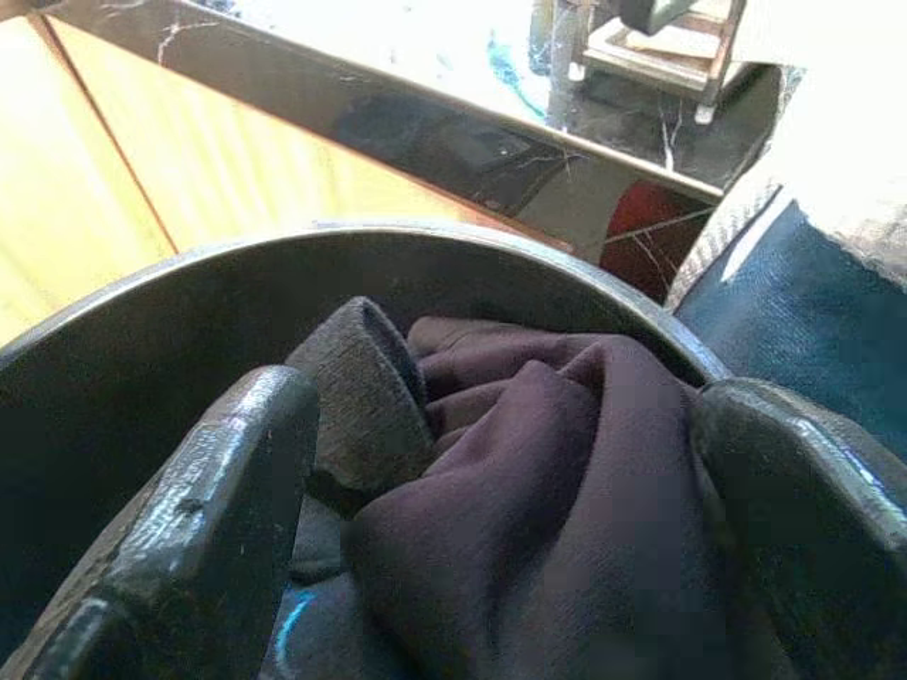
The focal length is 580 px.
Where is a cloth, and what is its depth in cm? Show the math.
Pixel: (546, 553)
Edge pixels: (380, 498), (699, 500)
Size in the image = √((699 − 380)² + (500 − 498)²) = 319 px
Actual size ≈ 5.6 cm
Depth = focal length × actual size ÷ size in the image = 580 × 5.6 ÷ 319 = 10.2 cm
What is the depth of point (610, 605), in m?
0.08
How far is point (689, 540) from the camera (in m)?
0.09
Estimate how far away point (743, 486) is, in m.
0.09
